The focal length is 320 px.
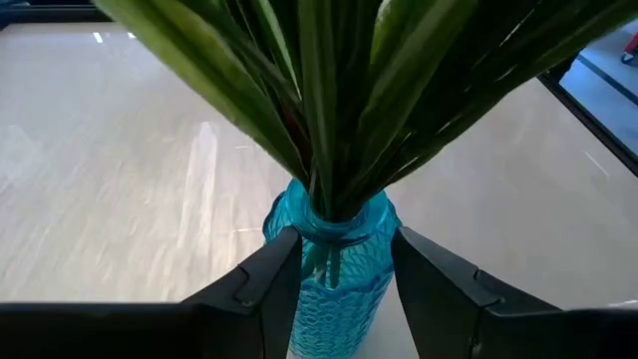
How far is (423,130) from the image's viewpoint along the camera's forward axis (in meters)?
0.080

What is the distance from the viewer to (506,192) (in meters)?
0.296

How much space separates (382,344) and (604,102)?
2.503 m

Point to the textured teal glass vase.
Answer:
(334,269)

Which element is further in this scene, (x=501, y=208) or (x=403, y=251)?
(x=501, y=208)

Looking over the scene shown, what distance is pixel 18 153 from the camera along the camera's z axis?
313mm

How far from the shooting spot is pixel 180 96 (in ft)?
1.248

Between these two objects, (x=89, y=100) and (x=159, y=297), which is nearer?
(x=159, y=297)

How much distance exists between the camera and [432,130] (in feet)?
0.260

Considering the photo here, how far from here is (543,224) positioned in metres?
0.273

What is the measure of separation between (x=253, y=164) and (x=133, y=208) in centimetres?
11.0

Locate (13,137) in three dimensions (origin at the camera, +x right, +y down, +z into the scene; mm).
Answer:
(-316, -47, 328)

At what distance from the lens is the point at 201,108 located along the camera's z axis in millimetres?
366

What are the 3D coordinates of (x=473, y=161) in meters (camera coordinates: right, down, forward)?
(0.152, -0.022, 0.322)

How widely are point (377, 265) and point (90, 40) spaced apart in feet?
1.816

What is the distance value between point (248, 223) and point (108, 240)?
0.110 m

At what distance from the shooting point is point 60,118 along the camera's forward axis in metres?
0.349

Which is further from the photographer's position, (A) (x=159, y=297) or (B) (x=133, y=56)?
(B) (x=133, y=56)
